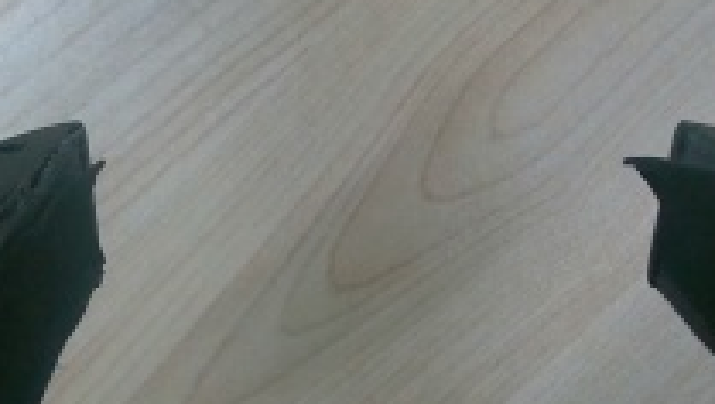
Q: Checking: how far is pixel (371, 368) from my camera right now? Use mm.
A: 174 millimetres
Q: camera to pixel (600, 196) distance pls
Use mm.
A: 178 millimetres
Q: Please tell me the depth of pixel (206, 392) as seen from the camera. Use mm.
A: 172 millimetres
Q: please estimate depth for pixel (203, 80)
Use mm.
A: 175 millimetres
